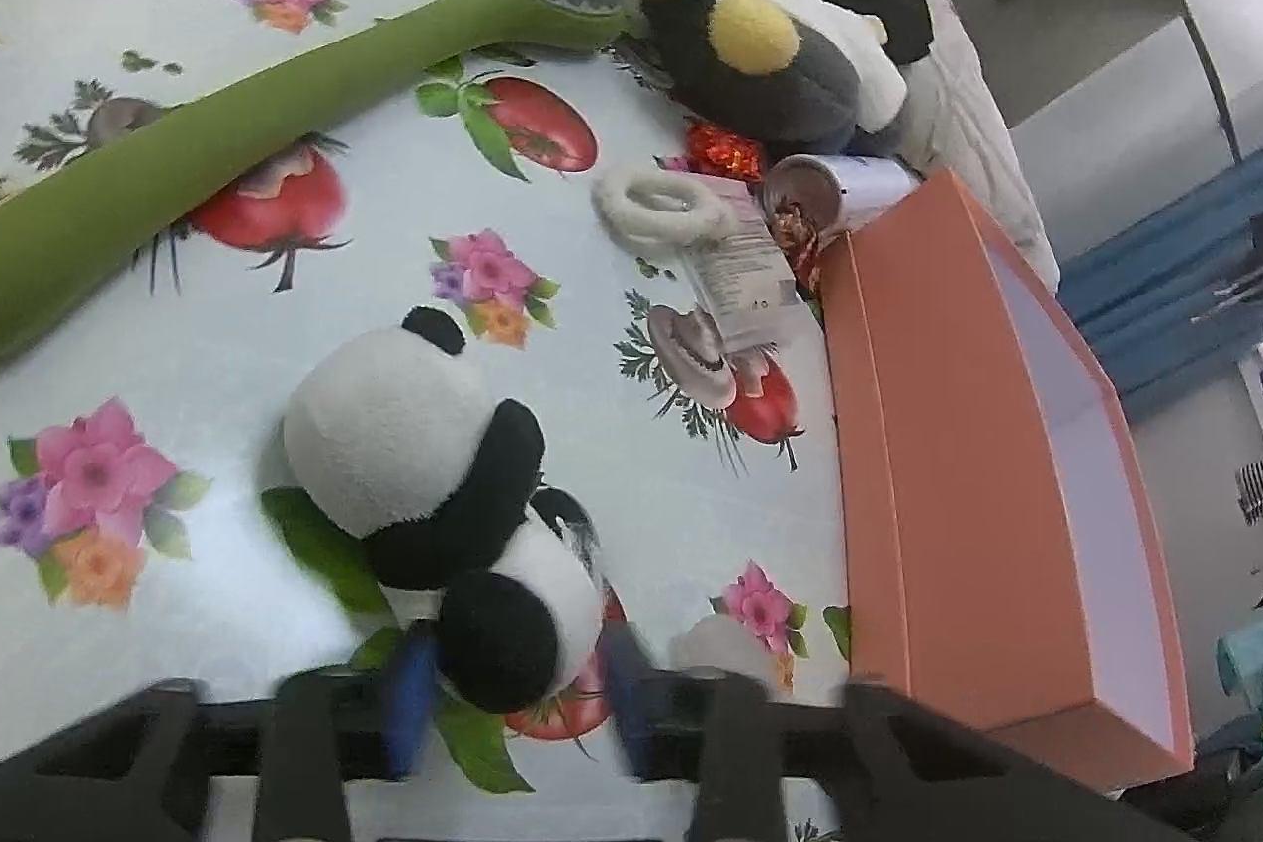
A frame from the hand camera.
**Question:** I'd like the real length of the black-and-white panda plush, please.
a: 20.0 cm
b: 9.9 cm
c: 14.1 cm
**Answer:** b

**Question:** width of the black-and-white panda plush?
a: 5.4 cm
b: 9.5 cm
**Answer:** a

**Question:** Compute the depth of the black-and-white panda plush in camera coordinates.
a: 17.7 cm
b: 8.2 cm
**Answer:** a

